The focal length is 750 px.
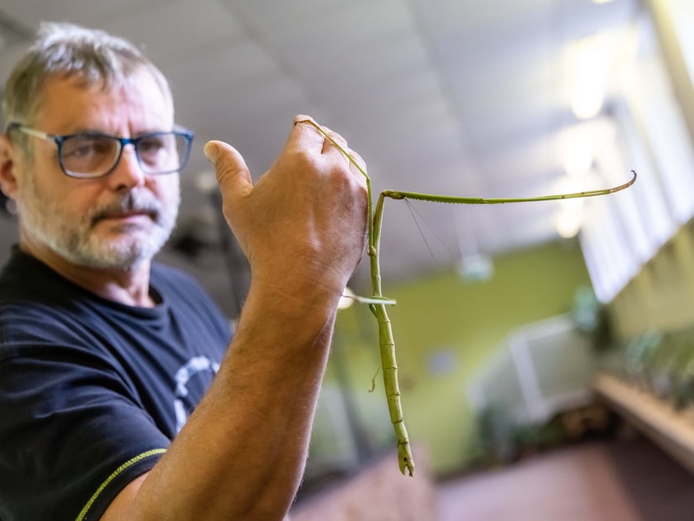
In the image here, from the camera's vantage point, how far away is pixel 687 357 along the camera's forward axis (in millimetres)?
4467

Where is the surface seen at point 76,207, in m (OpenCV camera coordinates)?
(-0.40, -0.08, 1.11)

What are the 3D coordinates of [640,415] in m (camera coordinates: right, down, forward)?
(2.08, 1.10, 5.34)

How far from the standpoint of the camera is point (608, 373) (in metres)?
10.5

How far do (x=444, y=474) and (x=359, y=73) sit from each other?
904 cm

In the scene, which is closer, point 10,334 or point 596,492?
point 10,334

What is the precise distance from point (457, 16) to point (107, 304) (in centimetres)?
332

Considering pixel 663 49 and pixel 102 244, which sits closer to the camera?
pixel 102 244

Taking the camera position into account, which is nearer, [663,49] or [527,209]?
[663,49]

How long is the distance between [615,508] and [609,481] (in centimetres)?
154

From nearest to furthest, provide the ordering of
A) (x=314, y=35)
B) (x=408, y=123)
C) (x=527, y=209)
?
1. (x=314, y=35)
2. (x=408, y=123)
3. (x=527, y=209)

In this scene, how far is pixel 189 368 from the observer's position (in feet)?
4.14

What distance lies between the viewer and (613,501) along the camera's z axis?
19.4 ft

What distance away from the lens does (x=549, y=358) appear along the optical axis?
12.4 meters

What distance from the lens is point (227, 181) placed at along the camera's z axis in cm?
70

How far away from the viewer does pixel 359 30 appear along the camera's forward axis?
397cm

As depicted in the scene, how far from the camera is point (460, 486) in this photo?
34.9 feet

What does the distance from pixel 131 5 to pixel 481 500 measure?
7027mm

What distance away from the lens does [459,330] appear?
13.2 m

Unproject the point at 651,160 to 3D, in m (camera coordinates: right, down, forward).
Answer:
(2.27, -0.74, 5.62)

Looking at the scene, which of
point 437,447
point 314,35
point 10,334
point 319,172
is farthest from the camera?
point 437,447

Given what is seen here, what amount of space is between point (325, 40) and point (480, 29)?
0.93 m

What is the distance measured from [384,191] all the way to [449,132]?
5601 mm
